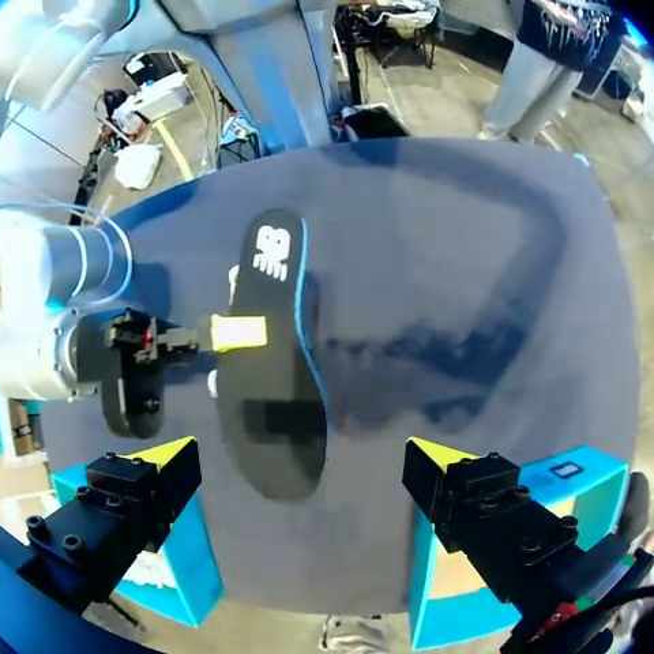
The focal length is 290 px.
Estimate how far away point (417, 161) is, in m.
0.44
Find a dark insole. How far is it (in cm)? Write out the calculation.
Pixel: (270, 402)
Edges: (218, 361), (310, 352)
Size in the image = sqrt((310 - 218)**2 + (361 - 352)**2) = 92 px
True size ~ 7.4 cm
Depth = focal length * true size / size in the image = 290 * 7.4 / 92 = 23.3 cm
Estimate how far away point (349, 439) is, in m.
0.43
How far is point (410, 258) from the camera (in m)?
0.43
